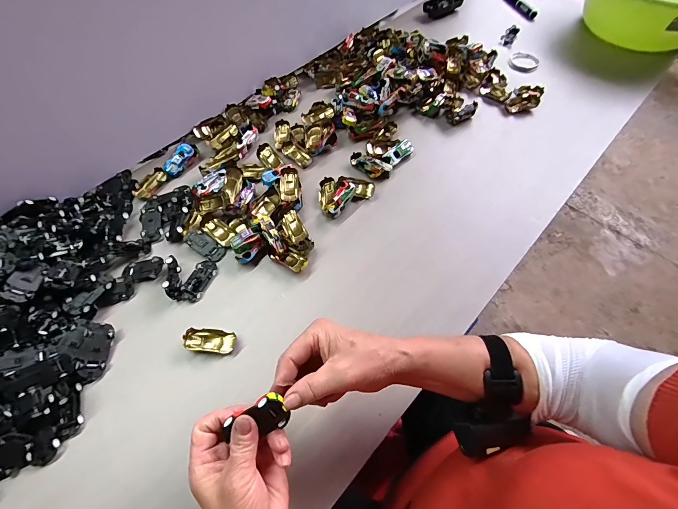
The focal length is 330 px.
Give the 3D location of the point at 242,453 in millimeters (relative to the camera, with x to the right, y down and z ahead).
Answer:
(-80, 165, 276)

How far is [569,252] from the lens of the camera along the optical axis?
4.461ft

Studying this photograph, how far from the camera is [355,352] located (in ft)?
0.968

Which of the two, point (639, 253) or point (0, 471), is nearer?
point (0, 471)

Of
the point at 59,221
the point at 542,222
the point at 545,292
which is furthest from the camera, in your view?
the point at 545,292

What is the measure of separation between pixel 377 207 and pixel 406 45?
1.383ft

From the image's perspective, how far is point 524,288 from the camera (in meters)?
1.256

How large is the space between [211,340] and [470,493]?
0.328 m

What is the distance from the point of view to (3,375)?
370mm

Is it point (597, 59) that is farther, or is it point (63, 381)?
point (597, 59)

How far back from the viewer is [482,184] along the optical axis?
0.577 metres

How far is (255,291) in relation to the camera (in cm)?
47.6

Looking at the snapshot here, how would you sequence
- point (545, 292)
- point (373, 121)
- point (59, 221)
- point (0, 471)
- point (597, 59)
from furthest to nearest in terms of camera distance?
point (545, 292), point (597, 59), point (373, 121), point (59, 221), point (0, 471)

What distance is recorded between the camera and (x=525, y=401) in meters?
0.311

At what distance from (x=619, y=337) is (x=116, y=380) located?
148.5cm

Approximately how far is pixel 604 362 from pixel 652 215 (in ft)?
5.665

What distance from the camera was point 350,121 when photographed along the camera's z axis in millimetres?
625

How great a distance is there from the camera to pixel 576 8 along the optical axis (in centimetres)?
76.6

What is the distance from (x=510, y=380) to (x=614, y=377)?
82 mm

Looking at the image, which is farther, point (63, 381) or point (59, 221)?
point (59, 221)

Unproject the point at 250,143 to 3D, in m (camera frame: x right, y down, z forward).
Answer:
(-0.161, -0.201, 0.603)

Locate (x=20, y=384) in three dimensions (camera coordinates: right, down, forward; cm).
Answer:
(-35.6, 14.6, 37.3)

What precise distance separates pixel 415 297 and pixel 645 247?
1447 millimetres
